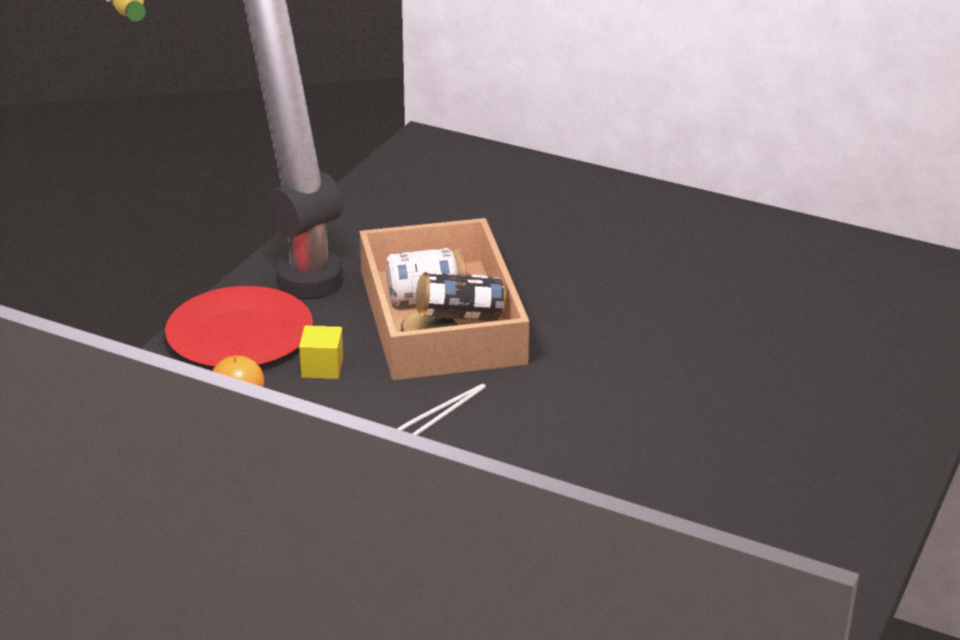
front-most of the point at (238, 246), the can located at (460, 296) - The can located at (460, 296).
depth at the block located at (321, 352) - 2.41m.
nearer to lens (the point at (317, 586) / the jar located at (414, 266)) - The point at (317, 586).
